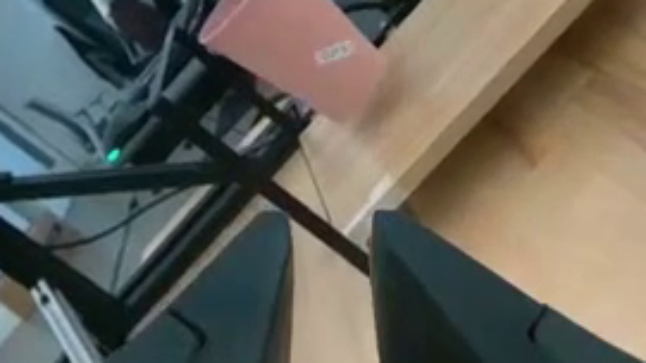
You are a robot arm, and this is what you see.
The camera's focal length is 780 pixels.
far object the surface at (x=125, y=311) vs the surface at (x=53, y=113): surface at (x=53, y=113)
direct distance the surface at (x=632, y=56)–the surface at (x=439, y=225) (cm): 14.2
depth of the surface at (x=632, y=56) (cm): 41.9
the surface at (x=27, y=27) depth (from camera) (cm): 475.0
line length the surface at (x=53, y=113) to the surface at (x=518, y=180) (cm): 482.5
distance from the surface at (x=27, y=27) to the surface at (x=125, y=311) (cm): 443.5
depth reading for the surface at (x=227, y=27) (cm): 46.9
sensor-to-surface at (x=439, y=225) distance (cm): 46.5
